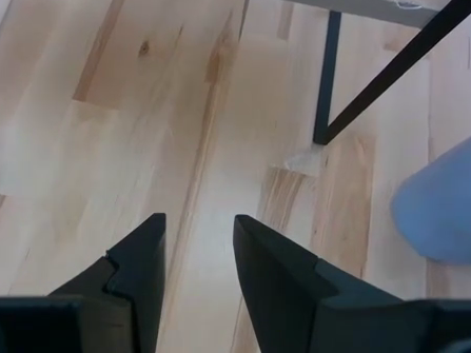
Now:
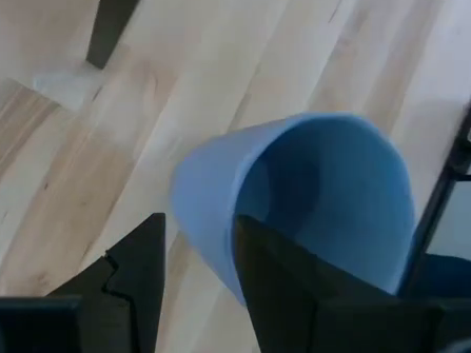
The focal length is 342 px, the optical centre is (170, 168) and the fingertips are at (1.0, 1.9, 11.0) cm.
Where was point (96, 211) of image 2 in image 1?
[356, 241]
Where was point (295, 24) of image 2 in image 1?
[443, 80]
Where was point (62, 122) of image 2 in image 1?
[311, 185]
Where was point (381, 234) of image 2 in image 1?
out of view
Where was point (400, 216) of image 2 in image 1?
out of view
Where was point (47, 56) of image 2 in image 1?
[288, 146]
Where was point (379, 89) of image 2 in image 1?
out of view
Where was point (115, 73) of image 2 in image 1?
[334, 145]
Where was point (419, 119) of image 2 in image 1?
out of view
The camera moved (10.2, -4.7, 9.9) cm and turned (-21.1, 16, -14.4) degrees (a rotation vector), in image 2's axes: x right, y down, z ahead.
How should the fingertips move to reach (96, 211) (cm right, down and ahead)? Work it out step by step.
In image 1: (356, 241)
Lens distortion: small
Without the rotation = (356, 241) rotated by (21.1, -16, 14.4) degrees = (237, 141)
Shift in x = 237 − 96 = 141 px
Pixels from centre = 237 − 170 = 67 px
Depth = (focal length × move right − pixels from centre × move ahead) ÷ shift = (342 × 10.2 − 67 × 9.9) ÷ 141 = (3488.4 − 663.3) ÷ 141 = 2825.1 ÷ 141 = 20.0 cm
Right of the camera = (x − centre x) × depth ÷ focal length = (96 − 170) × 20.0 ÷ 342 = -4.3 cm
Down from the camera = (y − centre y) × depth ÷ focal length = (211 − 168) × 20.0 ÷ 342 = 2.5 cm
From the fingertips = (right, down, depth) − fingertips = (-4.3, 2.5, 20.0) − (1.0, 1.9, 11.0) = (-5.3, 0.6, 9.0) cm
Between the fingers? no
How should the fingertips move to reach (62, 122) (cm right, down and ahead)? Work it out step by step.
In image 1: (311, 185)
Lens distortion: small
Without the rotation = (311, 185) rotated by (21.1, -16, 14.4) degrees = (219, 82)
Shift in x = 219 − 62 = 157 px
Pixels from centre = 219 − 170 = 49 px
Depth = (focal length × move right − pixels from centre × move ahead) ÷ shift = (342 × 10.2 − 49 × 9.9) ÷ 157 = (3488.4 − 485.1) ÷ 157 = 3003.3 ÷ 157 = 19.1 cm
Right of the camera = (x − centre x) × depth ÷ focal length = (62 − 170) × 19.1 ÷ 342 = -6.0 cm
Down from the camera = (y − centre y) × depth ÷ focal length = (122 − 168) × 19.1 ÷ 342 = -2.6 cm
From the fingertips = (right, down, depth) − fingertips = (-6.0, -2.6, 19.1) − (1.0, 1.9, 11.0) = (-7.0, -4.5, 8.1) cm
Between the fingers? no
